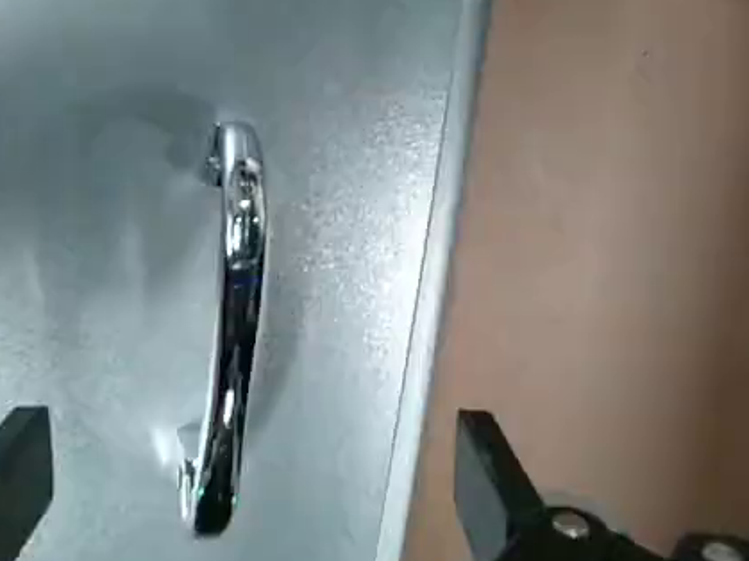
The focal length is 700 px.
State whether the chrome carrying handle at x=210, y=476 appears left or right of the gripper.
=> Left, no doubt.
